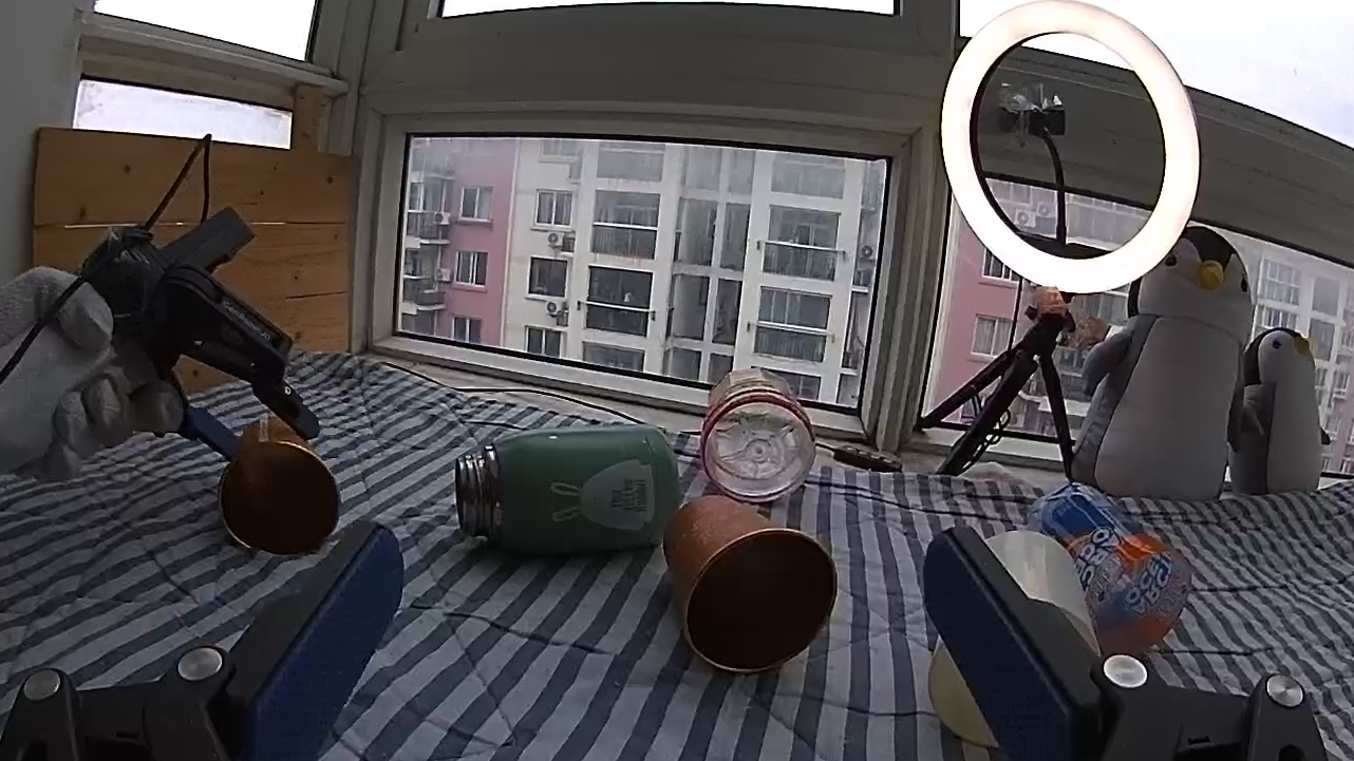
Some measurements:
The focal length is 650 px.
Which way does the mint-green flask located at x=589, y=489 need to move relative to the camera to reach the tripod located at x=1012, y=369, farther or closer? Farther.
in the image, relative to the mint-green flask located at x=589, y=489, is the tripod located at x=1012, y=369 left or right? Right.
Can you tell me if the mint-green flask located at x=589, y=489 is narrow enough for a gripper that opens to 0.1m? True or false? True.
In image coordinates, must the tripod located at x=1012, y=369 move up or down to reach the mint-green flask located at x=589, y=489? Down.
